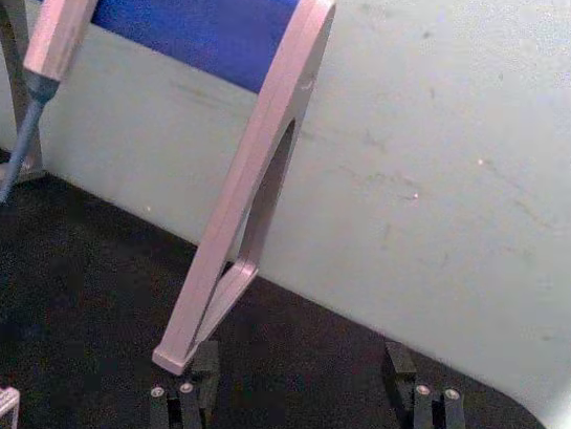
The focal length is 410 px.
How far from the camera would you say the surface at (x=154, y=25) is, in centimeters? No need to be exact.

approximately 29 centimeters

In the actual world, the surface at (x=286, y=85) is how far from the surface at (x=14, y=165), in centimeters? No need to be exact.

approximately 21 centimeters

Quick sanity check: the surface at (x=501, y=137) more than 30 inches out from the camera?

nope

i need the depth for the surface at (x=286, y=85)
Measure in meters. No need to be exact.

approximately 0.27 meters

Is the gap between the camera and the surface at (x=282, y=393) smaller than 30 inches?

yep

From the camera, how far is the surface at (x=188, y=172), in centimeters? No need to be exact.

approximately 46 centimeters

